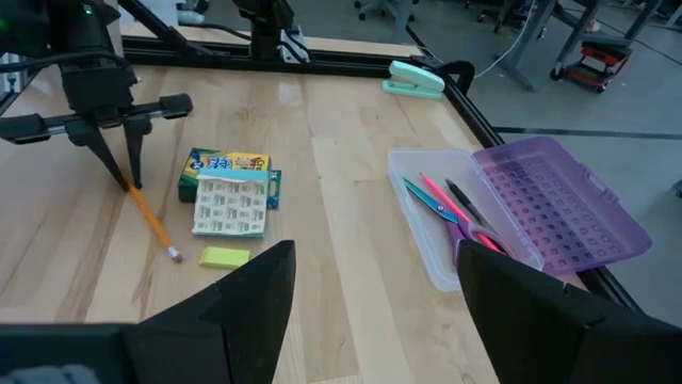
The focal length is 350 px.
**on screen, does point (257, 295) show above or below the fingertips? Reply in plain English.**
Point (257, 295) appears below the fingertips in the photo.

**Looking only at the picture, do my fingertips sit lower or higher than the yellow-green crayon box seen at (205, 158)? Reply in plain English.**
In the picture, the fingertips appear lower than the yellow-green crayon box seen at (205, 158).

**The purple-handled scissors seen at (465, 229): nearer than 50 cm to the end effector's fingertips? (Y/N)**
Y

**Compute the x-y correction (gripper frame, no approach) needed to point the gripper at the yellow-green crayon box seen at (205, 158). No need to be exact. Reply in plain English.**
The alignment correction needed for the yellow-green crayon box seen at (205, 158) in gripper coordinates is 18 cm to the left and 5 cm down.

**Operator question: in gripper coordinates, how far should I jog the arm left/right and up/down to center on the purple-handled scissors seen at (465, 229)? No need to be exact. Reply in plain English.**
In the tool frame, pointing the fingers straight at the purple-handled scissors seen at (465, 229) calls for a shift of 14 cm to the right and 14 cm down.

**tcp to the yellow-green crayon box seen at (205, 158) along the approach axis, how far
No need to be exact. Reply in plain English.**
The yellow-green crayon box seen at (205, 158) is 31 cm ahead.

